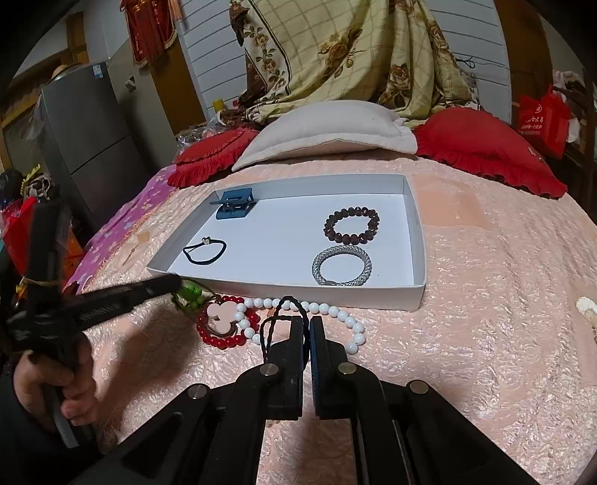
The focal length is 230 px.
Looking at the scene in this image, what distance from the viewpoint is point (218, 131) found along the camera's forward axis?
0.910 meters

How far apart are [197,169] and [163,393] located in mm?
576

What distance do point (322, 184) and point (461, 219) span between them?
21.6cm

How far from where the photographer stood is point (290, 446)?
0.125 m

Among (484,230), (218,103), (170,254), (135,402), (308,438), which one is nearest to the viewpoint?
(308,438)

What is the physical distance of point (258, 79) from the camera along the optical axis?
33.31 inches

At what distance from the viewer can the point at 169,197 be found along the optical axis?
57.8cm

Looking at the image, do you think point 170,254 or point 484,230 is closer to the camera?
point 484,230

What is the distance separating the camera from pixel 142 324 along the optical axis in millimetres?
242

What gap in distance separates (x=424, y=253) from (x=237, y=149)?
557 mm

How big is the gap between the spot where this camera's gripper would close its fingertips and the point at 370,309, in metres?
0.092

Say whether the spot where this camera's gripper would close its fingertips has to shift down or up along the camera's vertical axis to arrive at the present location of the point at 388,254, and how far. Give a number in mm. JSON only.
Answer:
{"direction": "up", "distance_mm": 44}

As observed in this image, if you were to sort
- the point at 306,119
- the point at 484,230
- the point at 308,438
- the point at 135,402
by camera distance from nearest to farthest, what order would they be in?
the point at 308,438
the point at 135,402
the point at 484,230
the point at 306,119

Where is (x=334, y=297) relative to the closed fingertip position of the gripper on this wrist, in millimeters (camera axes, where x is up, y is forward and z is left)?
(5, 66, -28)

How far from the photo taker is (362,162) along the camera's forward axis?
42.5 cm

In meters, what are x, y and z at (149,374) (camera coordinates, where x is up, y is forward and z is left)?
(-0.122, 0.186, 0.163)

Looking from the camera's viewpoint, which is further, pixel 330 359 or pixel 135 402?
pixel 135 402

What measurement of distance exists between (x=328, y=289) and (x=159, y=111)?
6.098 ft

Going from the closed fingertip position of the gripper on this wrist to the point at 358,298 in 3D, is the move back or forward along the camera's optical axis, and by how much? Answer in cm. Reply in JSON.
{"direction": "forward", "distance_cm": 5.8}

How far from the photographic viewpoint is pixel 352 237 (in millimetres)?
256

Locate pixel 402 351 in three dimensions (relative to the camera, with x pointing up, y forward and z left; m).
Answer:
(-0.072, 0.160, -0.081)

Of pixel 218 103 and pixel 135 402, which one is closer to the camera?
pixel 135 402

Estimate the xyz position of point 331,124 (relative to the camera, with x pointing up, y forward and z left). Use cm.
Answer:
(29.3, 42.6, -6.6)

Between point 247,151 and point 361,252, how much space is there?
44.6 centimetres

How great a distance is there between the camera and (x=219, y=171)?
54.6cm

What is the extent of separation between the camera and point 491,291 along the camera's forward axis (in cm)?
16.6

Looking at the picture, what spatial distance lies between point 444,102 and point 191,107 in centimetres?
146.6
